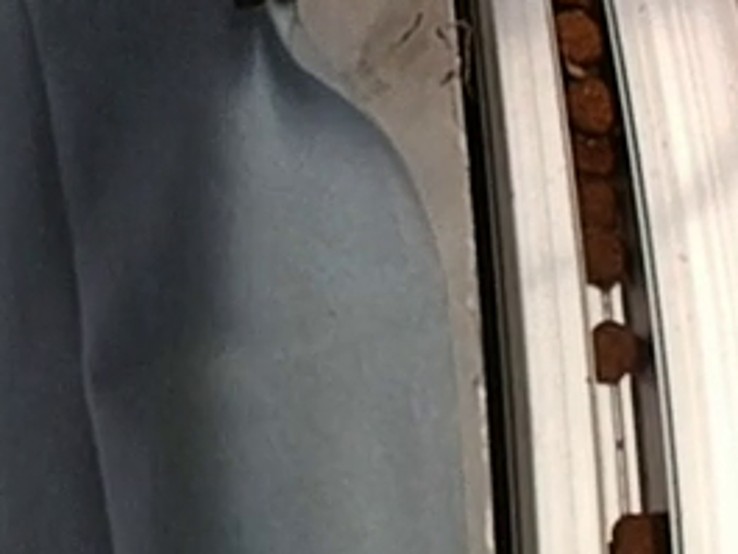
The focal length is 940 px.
The estimated depth of point (689, 34) from the camera is 13.1 cm.
Straight-line distance, point (23, 535) to point (689, 34): 11.6 cm.
The distance between the lens and point (605, 260) is 12.4 cm.
The camera is separated from point (160, 494) by 11.1 cm.
Along the camera's viewing axis, point (229, 341) is 11.5 cm out.
